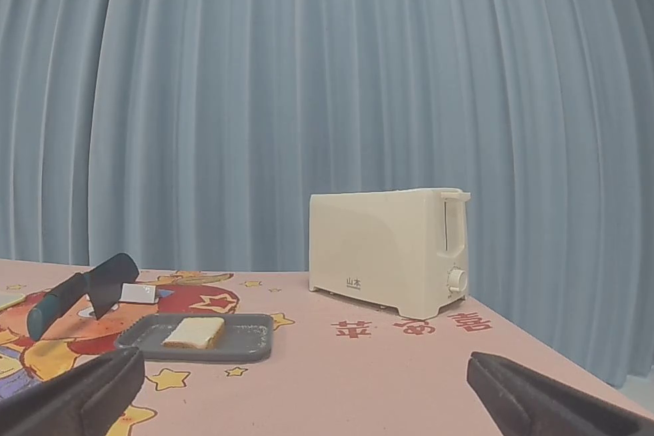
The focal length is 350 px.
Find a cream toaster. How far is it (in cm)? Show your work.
Pixel: (395, 248)
Endpoints: (389, 191), (389, 307)
Size in pixels = 307 - 191 = 116 px
True size ≈ 14.6 cm
Depth = focal length * true size / size in pixels = 350 * 14.6 / 116 = 44.1 cm
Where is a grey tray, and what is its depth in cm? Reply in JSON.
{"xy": [249, 333], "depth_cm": 35.6}
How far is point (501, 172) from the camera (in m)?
1.167
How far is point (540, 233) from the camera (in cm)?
114.5
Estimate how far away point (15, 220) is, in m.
1.243
